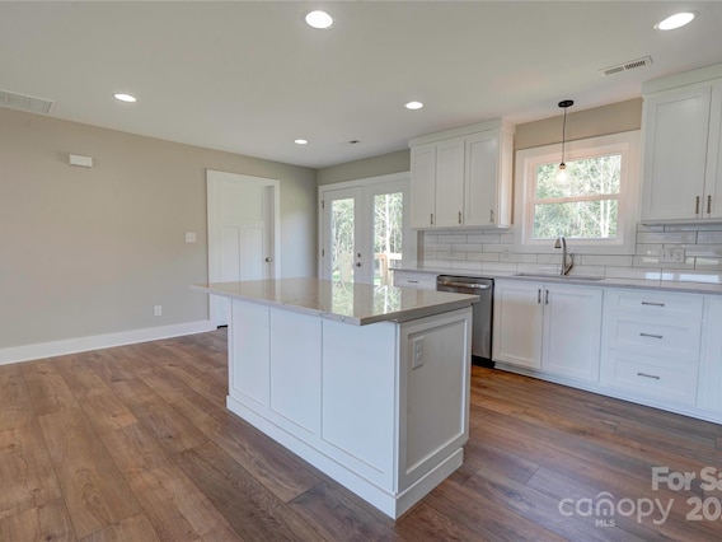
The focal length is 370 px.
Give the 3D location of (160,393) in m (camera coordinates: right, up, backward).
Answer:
(-1.57, -0.97, -3.00)

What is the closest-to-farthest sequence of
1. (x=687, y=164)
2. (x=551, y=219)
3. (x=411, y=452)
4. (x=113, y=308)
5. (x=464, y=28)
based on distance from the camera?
1. (x=411, y=452)
2. (x=464, y=28)
3. (x=687, y=164)
4. (x=551, y=219)
5. (x=113, y=308)

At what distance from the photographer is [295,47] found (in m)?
2.34

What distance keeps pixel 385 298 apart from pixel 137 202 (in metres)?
3.77

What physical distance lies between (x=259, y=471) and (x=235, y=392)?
0.79 metres

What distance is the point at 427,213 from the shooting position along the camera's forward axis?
4.18 meters

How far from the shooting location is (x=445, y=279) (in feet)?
12.2

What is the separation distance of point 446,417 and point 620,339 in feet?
5.77

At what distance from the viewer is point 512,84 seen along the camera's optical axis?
2.80 m

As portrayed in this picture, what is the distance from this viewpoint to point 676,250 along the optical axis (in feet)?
9.42

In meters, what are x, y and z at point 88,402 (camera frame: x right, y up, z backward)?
(-2.01, -0.97, -2.83)

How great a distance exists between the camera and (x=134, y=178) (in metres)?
4.35

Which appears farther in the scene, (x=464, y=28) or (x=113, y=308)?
(x=113, y=308)

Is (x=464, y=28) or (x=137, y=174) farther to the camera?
(x=137, y=174)

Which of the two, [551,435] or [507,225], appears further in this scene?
[507,225]

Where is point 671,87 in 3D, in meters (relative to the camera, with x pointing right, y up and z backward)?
(2.26, 1.34, -2.60)

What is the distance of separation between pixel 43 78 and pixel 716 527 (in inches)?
191

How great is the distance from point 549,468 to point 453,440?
55 cm

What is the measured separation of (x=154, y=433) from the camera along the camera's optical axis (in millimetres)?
2391

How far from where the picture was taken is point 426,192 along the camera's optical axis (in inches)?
164

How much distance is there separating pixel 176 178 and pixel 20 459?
3.37 meters

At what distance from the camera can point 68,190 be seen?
3942 millimetres

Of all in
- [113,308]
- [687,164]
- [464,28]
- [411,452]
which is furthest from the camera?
[113,308]
